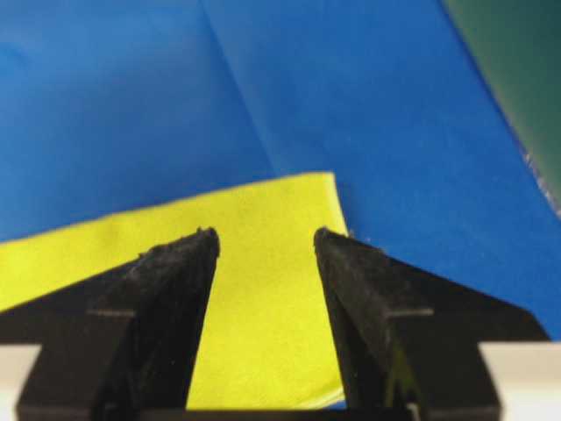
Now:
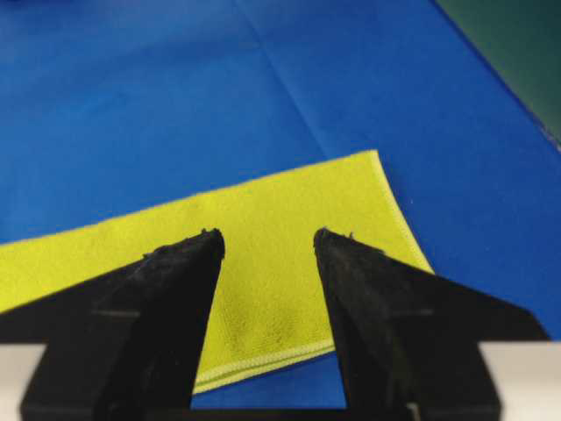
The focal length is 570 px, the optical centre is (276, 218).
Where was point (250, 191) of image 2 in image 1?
[178, 213]
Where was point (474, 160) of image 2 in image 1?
[444, 192]
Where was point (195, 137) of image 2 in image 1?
[115, 124]
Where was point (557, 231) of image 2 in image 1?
[525, 294]
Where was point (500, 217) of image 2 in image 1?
[465, 270]
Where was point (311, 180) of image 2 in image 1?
[253, 203]
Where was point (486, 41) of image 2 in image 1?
[474, 26]
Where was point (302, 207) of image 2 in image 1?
[240, 239]
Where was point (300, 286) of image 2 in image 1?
[229, 345]
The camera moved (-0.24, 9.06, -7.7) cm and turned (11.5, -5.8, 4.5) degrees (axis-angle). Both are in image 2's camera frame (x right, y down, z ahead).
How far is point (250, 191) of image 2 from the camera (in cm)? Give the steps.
Same point in image 1: (178, 213)
Lens distortion: small
Corrected for the turn = (178, 213) rotated by (-11.5, 5.8, -4.5) degrees = (240, 334)
Shift in y = 334 - 191 = 143 px
Pixels from centre = 334 - 218 = 116 px
Depth = (focal length * move down - pixels from centre * move ahead) / shift = (570 * 9.06 - 116 * (-7.7)) / 143 = (5164.2 - (-893.2)) / 143 = 6057.4 / 143 = 42.4 cm
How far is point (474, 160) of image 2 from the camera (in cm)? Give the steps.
Same point in image 1: (444, 192)
Lens distortion: small
Corrected for the turn = (444, 192) rotated by (-11.5, 5.8, -4.5) degrees = (513, 292)
Shift in y = 292 - 160 = 132 px
Pixels from centre = 292 - 218 = 74 px
Depth = (focal length * move down - pixels from centre * move ahead) / shift = (570 * 9.06 - 74 * (-7.7)) / 132 = (5164.2 - (-569.8)) / 132 = 5734 / 132 = 43.4 cm
